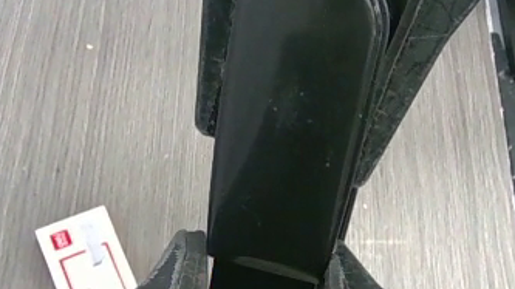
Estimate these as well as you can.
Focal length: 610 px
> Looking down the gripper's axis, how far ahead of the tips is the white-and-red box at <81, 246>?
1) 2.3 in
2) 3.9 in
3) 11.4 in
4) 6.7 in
2) 3.9 in
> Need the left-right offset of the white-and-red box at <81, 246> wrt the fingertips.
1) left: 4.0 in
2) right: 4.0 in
1) left: 4.0 in
